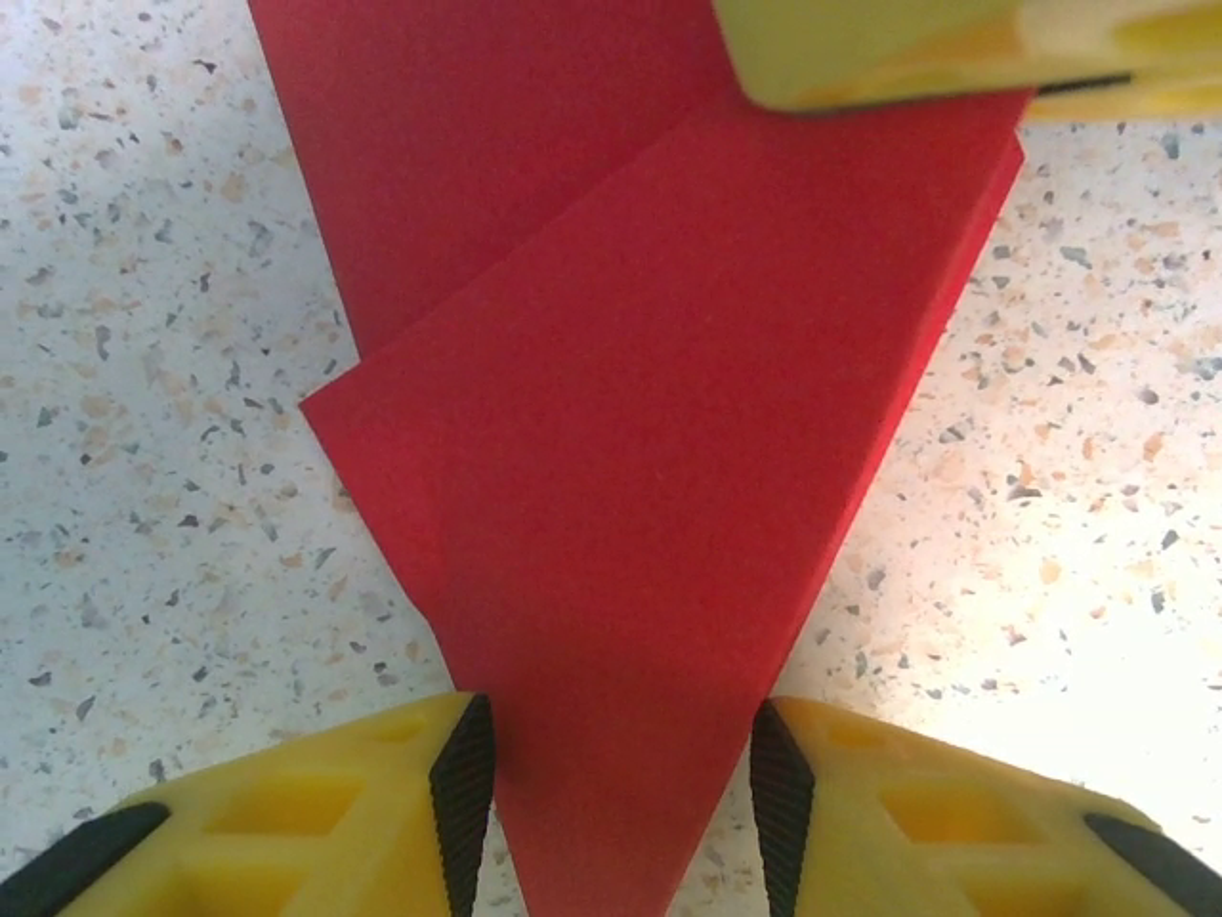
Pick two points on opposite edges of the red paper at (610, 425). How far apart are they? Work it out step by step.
True span: about 6.2 cm
Endpoints: (409, 330), (842, 536)
Span in pixels = sqrt((842 - 409)^2 + (536 - 330)^2) = 480 px
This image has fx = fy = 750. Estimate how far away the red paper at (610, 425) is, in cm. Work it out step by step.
Depth = focal length * true span / span in pixels = 750 * 6.2 / 480 = 9.7 cm
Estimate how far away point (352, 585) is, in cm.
10.3
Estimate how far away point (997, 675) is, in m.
0.098
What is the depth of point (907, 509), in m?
0.100
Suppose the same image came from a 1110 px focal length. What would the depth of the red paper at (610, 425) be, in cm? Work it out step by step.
Depth = focal length * true span / span in pixels = 1110 * 6.2 / 480 = 14.3 cm
